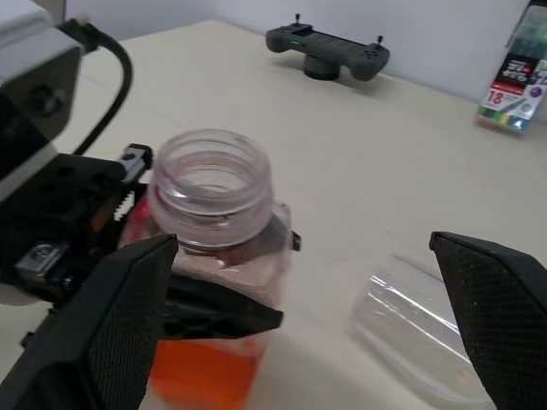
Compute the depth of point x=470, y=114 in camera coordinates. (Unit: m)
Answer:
About 0.580 m.
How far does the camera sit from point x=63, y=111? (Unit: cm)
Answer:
Approximately 13.0 cm.
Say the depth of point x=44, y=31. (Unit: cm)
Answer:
Close to 10.9 cm.
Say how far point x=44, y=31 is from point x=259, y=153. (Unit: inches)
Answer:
They're about 2.9 in apart.
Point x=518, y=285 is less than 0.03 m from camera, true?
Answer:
Nope
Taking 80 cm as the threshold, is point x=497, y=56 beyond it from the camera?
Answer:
Nope
